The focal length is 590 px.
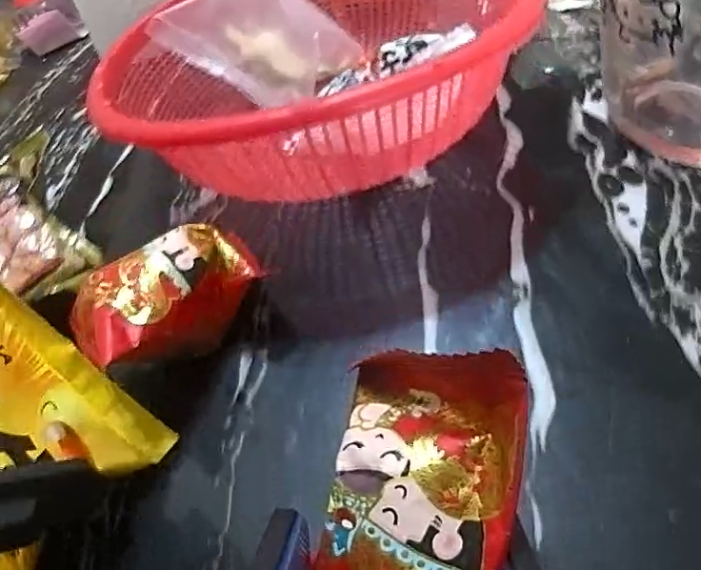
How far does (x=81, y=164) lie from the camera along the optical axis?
0.29 metres

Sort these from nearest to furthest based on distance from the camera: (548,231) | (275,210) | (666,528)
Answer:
1. (666,528)
2. (548,231)
3. (275,210)

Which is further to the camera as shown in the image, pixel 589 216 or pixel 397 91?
pixel 589 216

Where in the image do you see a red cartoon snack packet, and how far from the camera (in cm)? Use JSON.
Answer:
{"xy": [422, 485], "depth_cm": 9.8}

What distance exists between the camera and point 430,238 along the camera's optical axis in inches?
7.54

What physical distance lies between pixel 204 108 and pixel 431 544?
0.717 feet

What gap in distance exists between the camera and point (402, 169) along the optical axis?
0.644 feet

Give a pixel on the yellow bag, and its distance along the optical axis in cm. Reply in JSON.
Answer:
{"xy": [17, 410], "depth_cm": 13.2}

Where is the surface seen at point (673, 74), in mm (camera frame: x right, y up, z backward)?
(103, 73, -164)

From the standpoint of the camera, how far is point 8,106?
397 mm

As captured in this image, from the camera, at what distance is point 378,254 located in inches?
7.55

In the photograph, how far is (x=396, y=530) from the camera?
0.10 metres

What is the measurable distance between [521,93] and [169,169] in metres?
0.16

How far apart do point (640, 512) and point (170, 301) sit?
13.4 cm

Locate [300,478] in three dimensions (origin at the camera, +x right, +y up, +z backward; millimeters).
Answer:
(-13, -50, -146)

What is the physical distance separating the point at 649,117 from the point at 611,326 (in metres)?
0.09

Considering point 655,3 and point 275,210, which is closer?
point 655,3

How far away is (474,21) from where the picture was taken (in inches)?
9.28

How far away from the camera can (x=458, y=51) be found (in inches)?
6.11
